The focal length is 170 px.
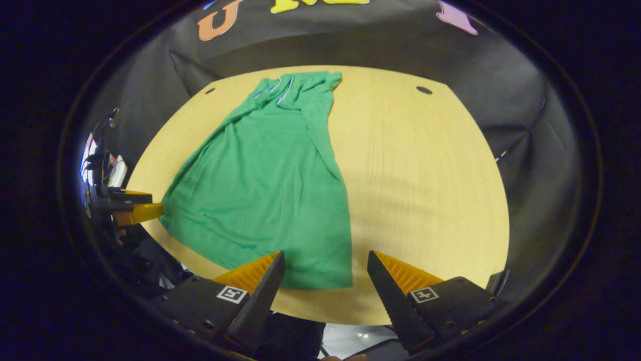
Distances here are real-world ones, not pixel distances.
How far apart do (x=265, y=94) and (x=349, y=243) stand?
419 mm

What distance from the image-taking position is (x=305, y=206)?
0.218m

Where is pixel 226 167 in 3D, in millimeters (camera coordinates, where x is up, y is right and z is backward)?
(25, -165, -261)

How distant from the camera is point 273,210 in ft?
0.716

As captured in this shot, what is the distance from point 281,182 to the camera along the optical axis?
23.9 centimetres

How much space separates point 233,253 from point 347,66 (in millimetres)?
710

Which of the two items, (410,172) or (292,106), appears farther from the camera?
(292,106)

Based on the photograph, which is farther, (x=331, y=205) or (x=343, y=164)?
(x=343, y=164)

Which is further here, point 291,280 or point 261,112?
point 261,112

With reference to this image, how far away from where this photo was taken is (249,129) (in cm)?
31.3

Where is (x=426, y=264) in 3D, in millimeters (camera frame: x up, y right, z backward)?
(-123, 137, -158)

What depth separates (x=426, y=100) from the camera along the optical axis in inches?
13.31

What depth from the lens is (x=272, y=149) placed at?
276 millimetres

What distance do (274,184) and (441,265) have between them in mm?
276

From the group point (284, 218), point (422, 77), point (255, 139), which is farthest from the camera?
point (422, 77)

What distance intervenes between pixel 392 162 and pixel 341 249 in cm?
16.5

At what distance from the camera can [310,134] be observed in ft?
0.937

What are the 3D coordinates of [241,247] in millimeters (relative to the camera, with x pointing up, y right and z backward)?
(-104, -109, -194)

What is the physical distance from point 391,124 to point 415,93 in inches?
8.39

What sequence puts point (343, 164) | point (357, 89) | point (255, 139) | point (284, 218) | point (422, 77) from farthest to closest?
point (422, 77) > point (357, 89) > point (255, 139) > point (343, 164) > point (284, 218)

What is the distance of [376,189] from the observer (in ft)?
0.733

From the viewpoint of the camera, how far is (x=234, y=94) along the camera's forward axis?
439 mm

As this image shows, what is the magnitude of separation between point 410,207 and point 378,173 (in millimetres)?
73
